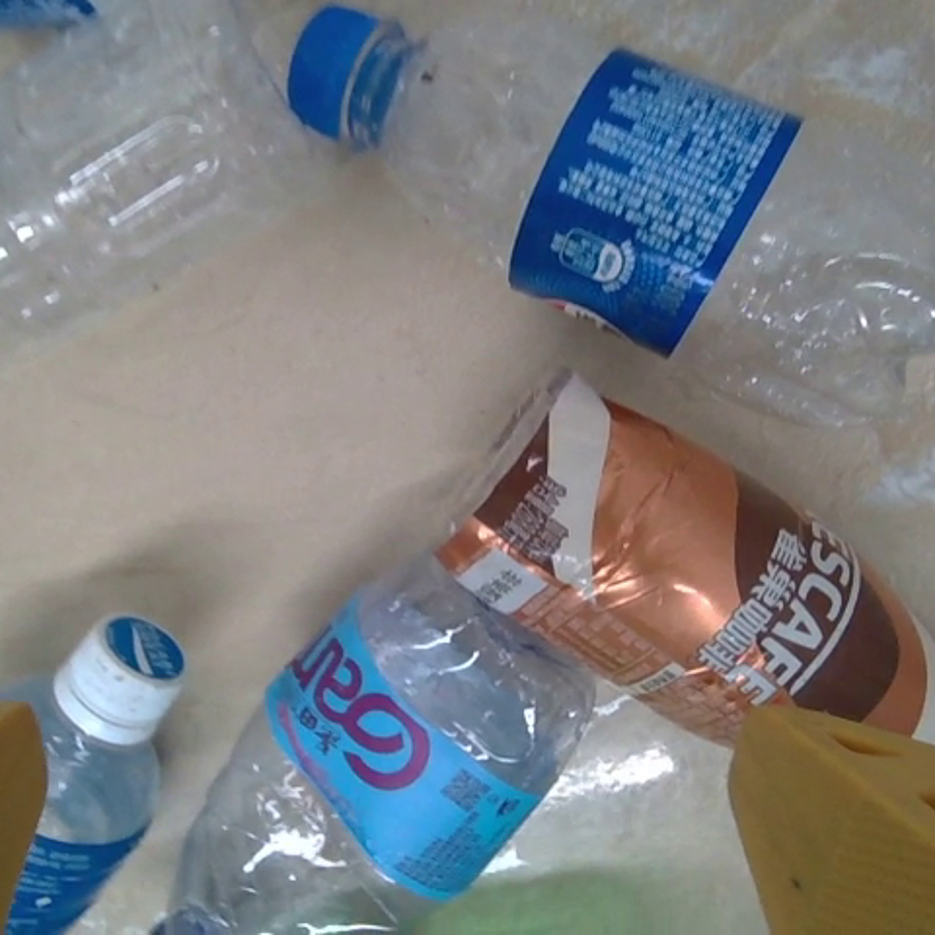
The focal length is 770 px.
**Question:** If I slice the image with a vertical cut through the gripper, which piece, left or right, would not contain the blue-labelled bottle @ (649,195)?
**Answer:** Left

**Question:** Would shifting the gripper to the right, as the camera sees it, shrink its sideways misalignment with the blue-labelled bottle @ (649,195)?
**Answer:** Yes

**Question:** Cropping in from just one edge, from which edge, top or bottom, would the blue-labelled bottle @ (649,195) survive longer than the copper-brown bottle @ (698,565)?
**Answer:** Bottom

**Question:** Turning the camera which way, right or left, would fail to move the copper-brown bottle @ (698,565) toward the centre of the frame?
**Answer:** Left

